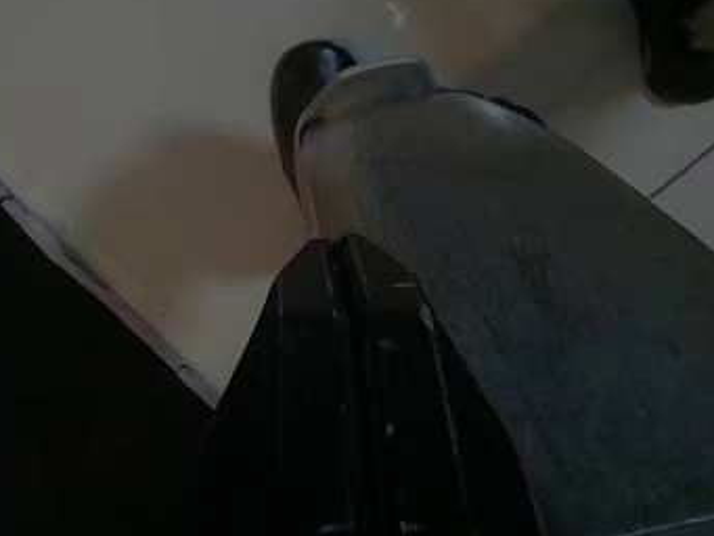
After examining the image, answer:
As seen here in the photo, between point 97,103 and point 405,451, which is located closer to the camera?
point 405,451

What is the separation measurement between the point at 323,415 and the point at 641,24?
584mm

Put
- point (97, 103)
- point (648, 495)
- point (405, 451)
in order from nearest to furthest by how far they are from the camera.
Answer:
point (405, 451) < point (648, 495) < point (97, 103)

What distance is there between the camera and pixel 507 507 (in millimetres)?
72

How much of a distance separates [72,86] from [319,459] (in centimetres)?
53.6

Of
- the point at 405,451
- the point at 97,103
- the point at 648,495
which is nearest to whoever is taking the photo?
the point at 405,451

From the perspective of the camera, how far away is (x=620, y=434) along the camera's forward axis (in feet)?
0.357

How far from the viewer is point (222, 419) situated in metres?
0.082

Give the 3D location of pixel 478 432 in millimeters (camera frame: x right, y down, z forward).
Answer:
(10, 14, 77)

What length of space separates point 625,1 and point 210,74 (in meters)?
0.292

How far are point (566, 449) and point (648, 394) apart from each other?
0.017 m

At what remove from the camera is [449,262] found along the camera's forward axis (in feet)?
0.461

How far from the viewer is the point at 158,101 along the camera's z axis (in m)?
0.567

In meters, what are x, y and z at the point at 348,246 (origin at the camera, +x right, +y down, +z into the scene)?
(-0.001, -0.003, 0.100)

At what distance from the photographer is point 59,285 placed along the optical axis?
58.0 centimetres

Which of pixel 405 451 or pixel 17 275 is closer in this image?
pixel 405 451

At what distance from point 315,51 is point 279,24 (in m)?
0.031

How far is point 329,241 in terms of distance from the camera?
106mm

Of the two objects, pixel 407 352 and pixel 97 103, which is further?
pixel 97 103

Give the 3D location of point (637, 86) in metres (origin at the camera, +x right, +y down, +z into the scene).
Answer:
(0.198, -0.129, 0.611)

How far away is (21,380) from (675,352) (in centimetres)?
54.1

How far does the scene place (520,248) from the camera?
0.467ft

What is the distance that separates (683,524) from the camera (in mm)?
98
